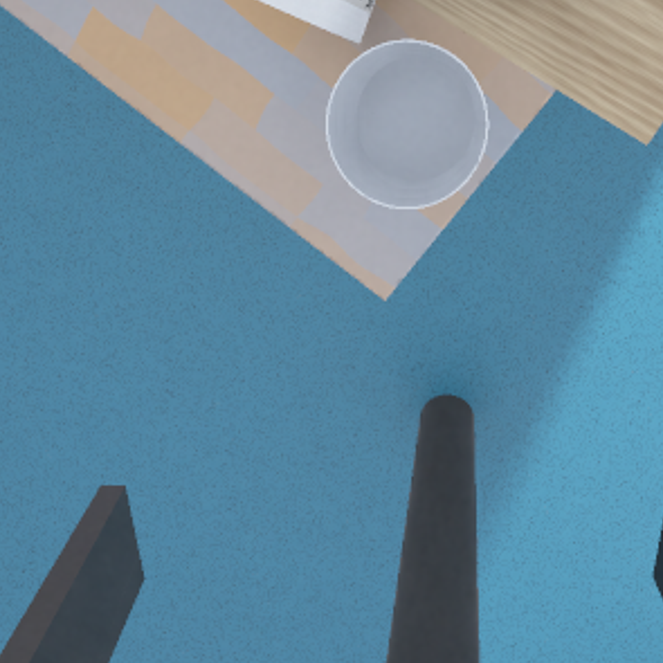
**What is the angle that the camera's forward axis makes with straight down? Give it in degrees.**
22

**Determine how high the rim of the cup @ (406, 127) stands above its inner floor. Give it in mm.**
64

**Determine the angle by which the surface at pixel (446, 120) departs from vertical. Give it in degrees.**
90

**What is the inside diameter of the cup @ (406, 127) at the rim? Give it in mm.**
75

